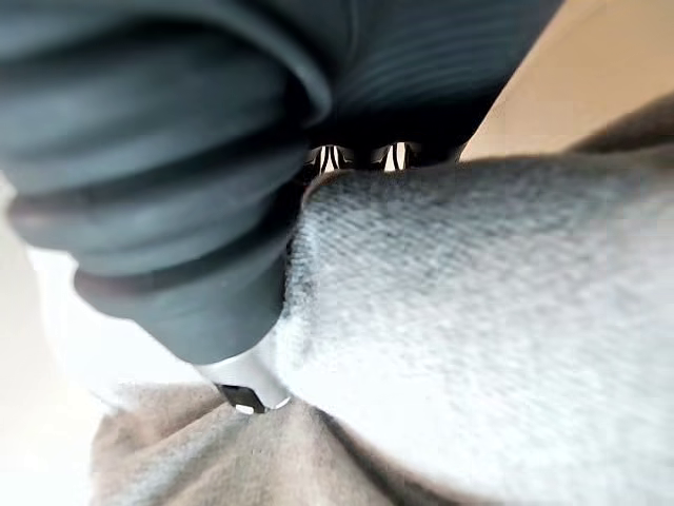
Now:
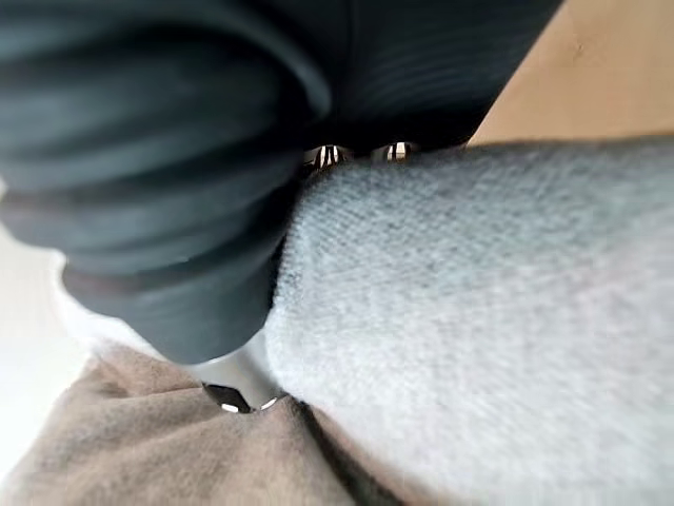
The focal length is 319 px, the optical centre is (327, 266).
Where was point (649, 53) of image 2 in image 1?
[550, 112]
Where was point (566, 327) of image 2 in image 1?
moved
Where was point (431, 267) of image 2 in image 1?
moved
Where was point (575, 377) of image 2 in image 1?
moved
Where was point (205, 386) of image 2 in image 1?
on the gripper
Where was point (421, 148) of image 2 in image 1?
on the gripper
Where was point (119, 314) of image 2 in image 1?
on the gripper
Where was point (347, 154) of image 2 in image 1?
on the gripper
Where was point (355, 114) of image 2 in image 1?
on the gripper
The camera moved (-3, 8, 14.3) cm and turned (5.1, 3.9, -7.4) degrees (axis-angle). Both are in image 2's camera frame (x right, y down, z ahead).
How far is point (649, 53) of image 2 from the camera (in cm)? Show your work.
Match in image 1: (550, 112)
Lens distortion: too large to triangulate
Estimated depth ~ 28.7 cm
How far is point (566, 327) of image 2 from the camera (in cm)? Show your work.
Match in image 1: it moved, so can't triangulate
Estimated depth ~ 5.3 cm
